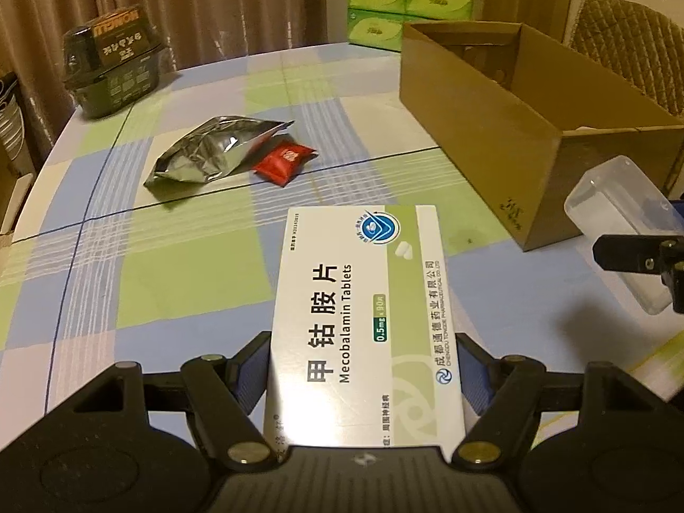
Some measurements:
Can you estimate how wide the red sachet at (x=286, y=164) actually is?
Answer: around 4.2 centimeters
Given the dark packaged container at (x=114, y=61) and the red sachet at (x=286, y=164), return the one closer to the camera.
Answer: the red sachet
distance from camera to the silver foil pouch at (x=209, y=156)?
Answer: around 41.8 centimeters
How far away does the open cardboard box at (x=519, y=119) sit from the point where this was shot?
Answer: around 30.8 centimeters
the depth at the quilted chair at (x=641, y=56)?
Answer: around 66.9 centimeters
